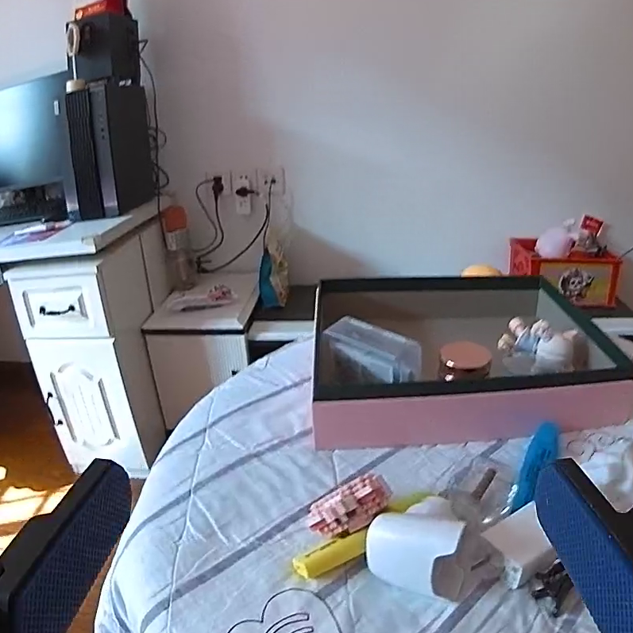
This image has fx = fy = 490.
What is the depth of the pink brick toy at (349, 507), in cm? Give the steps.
Physical size ≈ 5.2 cm
Edges: (313, 530), (387, 484)
Size in the image = sqrt((387 - 313)^2 + (530 - 484)^2) = 87 px
Depth = focal length * physical size / size in the image = 490 * 5.2 / 87 = 29.3 cm
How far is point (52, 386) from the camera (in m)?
1.20
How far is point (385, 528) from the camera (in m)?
0.25
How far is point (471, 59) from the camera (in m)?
1.31
